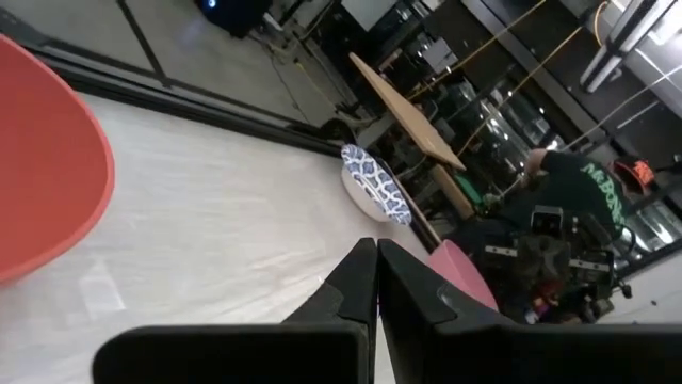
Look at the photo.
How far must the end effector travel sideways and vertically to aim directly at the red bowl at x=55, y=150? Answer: 17 cm to the left, 1 cm up
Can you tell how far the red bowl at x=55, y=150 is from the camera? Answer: 19 cm
